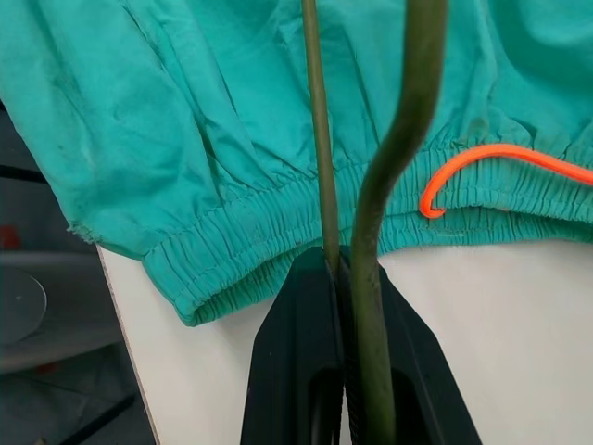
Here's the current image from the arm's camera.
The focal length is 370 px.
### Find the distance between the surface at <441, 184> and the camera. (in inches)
5.4 in

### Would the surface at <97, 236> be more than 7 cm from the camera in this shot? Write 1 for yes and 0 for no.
1

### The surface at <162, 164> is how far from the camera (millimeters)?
117 mm

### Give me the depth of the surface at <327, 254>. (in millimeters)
87 mm

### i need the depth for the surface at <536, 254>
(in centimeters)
16.1 cm

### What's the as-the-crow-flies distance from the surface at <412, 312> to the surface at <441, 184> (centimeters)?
7.9 cm

